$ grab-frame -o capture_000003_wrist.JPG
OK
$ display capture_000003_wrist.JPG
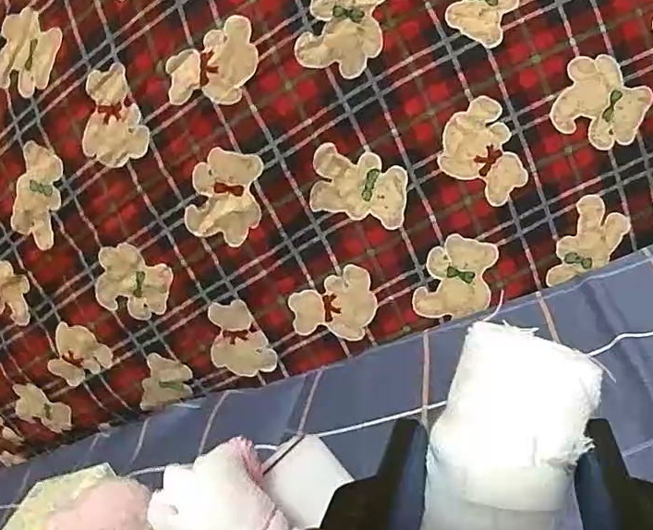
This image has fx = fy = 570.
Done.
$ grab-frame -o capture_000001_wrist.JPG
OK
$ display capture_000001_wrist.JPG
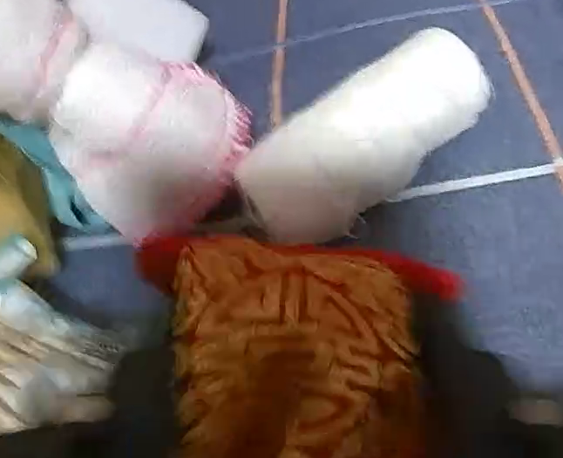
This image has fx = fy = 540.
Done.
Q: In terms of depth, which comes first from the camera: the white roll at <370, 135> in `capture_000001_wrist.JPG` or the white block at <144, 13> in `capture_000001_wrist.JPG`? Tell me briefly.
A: Closer: the white roll
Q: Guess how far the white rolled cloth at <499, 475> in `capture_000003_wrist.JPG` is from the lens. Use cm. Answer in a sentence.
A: The white rolled cloth at <499, 475> in `capture_000003_wrist.JPG` sits about 9.7 cm away.
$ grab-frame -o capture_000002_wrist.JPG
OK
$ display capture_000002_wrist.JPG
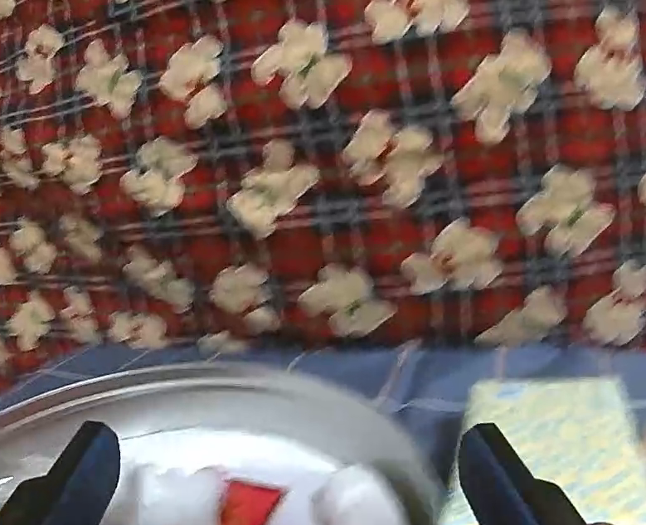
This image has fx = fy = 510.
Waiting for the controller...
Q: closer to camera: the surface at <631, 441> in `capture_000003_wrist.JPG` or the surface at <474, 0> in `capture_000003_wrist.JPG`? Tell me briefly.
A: The surface at <631, 441> in `capture_000003_wrist.JPG`.
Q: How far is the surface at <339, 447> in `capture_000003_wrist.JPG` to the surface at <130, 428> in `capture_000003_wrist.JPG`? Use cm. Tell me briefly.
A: Best guess: 26.1 cm.
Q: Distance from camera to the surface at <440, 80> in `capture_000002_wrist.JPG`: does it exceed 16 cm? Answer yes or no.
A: yes
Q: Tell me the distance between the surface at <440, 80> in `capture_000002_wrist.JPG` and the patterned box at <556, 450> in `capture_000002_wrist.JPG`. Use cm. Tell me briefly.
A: I get 27.5 cm.
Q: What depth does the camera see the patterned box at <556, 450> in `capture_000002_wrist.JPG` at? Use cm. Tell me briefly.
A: Somewhere near 20.2 cm.
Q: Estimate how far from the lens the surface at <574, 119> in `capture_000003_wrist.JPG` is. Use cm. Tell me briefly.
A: 37.0 cm.
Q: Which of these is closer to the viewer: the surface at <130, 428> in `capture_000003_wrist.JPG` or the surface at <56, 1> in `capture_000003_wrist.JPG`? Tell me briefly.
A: The surface at <56, 1> in `capture_000003_wrist.JPG` is closer to the camera.
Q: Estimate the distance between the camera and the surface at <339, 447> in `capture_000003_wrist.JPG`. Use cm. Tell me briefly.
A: I'd estimate 34.1 cm.
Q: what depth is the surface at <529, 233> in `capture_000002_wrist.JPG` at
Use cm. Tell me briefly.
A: I'd say 38.9 cm.
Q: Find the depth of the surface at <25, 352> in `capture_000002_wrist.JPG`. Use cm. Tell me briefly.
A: I'd estimate 60.1 cm.
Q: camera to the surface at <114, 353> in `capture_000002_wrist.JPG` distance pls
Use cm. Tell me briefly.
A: Around 52.5 cm.
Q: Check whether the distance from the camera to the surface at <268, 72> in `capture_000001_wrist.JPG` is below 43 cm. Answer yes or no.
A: yes
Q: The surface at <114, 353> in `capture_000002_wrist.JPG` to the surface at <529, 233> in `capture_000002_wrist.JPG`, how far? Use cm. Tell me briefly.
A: Around 43.9 cm.
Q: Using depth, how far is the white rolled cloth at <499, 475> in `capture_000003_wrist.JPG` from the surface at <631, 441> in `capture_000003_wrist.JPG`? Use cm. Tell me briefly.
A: That's roughly 17.4 cm.
